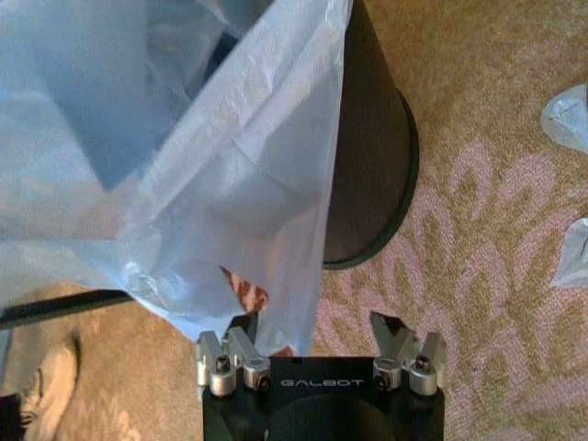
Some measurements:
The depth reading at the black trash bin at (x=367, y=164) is 0.288 m.
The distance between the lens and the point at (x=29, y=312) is 0.359 m.
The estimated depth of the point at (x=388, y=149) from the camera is 0.308 m.
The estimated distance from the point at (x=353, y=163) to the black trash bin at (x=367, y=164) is 0.024 m.
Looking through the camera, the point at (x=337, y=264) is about 0.390 m away.
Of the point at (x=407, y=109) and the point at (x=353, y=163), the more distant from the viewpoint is the point at (x=407, y=109).
